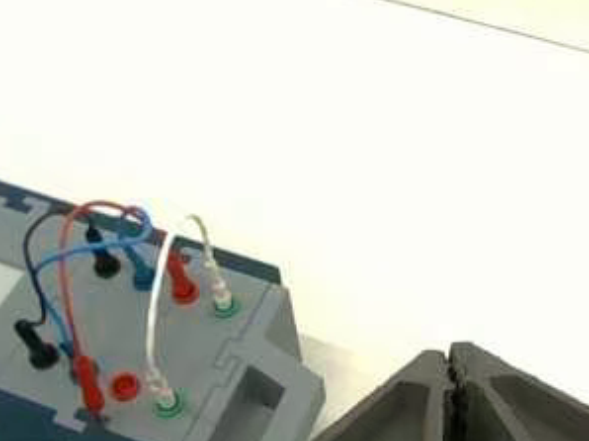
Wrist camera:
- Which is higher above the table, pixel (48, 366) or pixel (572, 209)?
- It's pixel (48, 366).
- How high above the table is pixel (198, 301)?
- Its height is 88 mm.
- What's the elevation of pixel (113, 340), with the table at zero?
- It's 87 mm up.
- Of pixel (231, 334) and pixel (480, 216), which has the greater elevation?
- Pixel (231, 334) is higher.
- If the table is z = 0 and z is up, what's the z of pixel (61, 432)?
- It's 88 mm up.
